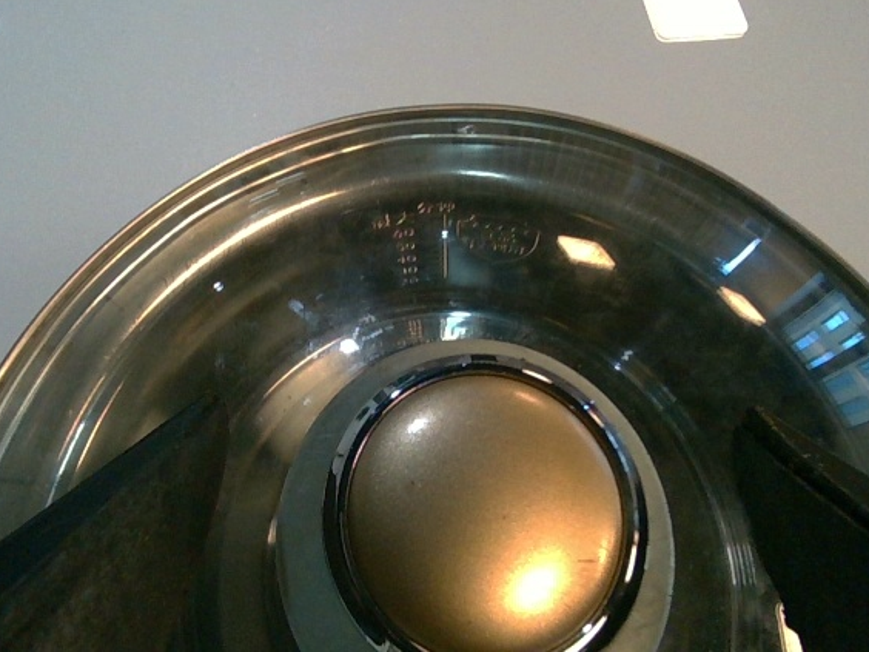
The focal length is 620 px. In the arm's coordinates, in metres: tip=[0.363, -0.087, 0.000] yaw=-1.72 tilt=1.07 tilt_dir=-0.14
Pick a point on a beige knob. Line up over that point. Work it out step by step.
Beige knob: pixel (486, 521)
Spot straight below the gripper: (476, 420)
Gap right in the picture ≈ 0.000 m
Gap up in the picture ≈ -0.017 m
Picture right, in the arm's axes = (cos(yaw), sin(yaw)) = (cos(-1.72), sin(-1.72)) = (-0.149, -0.989)
Picture up, in the arm's axes = (-sin(yaw), cos(yaw)) = (0.989, -0.149)
Move = gap right × picture right + gap up × picture up = 0.000 × (-0.149, -0.989) + (-0.017) × (0.989, -0.149) = (-0.017, 0.003) m
New position = tip + move = (0.363, -0.087) + (-0.017, 0.003) = (0.346, -0.084) m
Length of the move = √((-0.017)² + 0.003²) = 0.017 m
Already lined up (within 0.02 m)? 0.017 < 0.02, so yes
